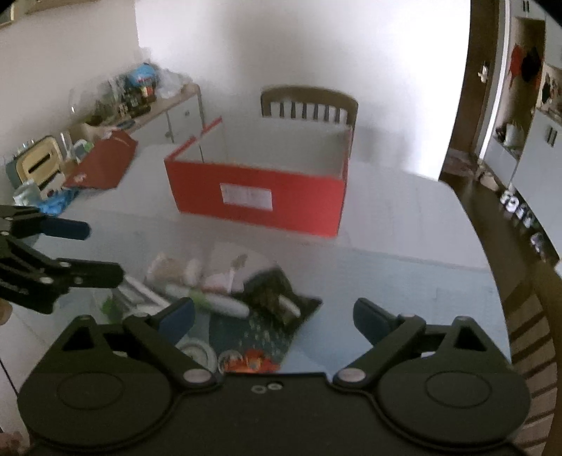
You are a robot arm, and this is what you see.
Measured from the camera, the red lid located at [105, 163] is 0.556 metres away.
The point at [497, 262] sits 1.291 metres from the camera.
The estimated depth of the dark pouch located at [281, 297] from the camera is 0.286 metres.
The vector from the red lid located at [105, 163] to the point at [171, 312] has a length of 0.649 metres.
